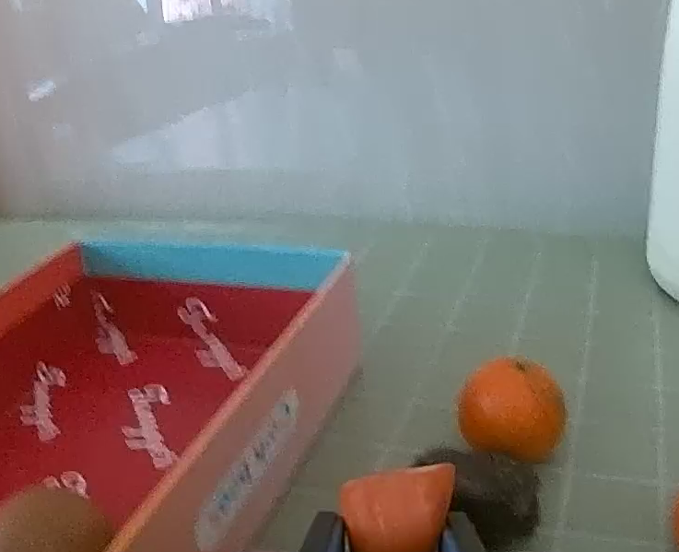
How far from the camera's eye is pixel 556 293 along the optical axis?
1.260 ft

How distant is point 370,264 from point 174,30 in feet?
0.89

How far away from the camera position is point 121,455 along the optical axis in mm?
280

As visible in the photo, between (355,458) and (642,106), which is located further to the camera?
(642,106)

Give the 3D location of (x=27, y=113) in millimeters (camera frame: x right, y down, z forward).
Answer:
(-315, -171, 636)

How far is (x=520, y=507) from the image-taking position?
0.20m

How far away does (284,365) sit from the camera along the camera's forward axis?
244mm

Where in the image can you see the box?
[261,478]

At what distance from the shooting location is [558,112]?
1.476 ft

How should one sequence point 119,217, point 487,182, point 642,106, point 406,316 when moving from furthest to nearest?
point 119,217, point 487,182, point 642,106, point 406,316

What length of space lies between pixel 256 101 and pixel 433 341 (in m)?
0.28

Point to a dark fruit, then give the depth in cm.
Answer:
(494, 492), 20.2 cm

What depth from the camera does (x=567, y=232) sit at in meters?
0.47

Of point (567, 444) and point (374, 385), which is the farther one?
point (374, 385)

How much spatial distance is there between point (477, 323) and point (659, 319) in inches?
3.99

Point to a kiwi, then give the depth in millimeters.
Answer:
[33, 551], 178 millimeters

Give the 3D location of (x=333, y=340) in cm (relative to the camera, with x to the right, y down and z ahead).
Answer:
(-0.3, 2.7, 29.3)

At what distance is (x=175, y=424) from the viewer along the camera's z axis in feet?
0.98

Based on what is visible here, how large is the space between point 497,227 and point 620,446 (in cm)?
26.6

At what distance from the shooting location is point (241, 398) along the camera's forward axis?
214 millimetres
